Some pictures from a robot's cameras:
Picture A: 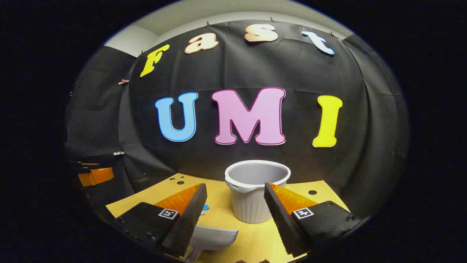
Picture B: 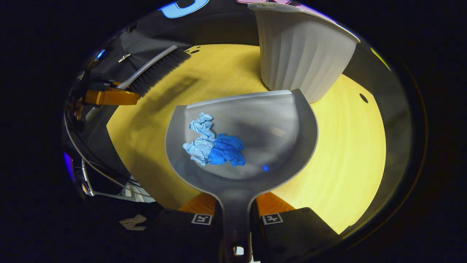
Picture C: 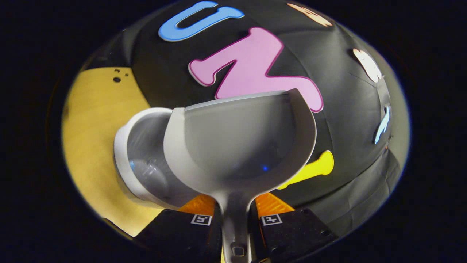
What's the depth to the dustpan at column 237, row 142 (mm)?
159
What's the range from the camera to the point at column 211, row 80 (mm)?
307
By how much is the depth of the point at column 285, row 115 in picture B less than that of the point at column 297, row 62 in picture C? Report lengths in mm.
71
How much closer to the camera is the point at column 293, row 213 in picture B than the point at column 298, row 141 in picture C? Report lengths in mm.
75
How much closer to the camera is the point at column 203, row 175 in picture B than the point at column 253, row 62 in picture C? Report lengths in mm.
117
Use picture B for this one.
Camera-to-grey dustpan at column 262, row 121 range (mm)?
165
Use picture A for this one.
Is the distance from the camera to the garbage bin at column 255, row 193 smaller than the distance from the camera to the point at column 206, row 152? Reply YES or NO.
YES.
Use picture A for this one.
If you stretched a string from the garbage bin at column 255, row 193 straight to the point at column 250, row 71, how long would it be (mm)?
513
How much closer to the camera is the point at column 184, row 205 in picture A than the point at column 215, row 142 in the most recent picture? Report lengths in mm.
79
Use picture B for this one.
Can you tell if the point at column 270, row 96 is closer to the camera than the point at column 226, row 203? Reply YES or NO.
NO.
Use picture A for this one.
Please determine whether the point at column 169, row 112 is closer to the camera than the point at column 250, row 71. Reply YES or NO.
NO.
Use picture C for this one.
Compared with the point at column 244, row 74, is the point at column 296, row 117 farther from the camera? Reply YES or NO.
NO.
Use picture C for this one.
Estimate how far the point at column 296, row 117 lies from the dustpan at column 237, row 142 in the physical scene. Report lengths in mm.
94
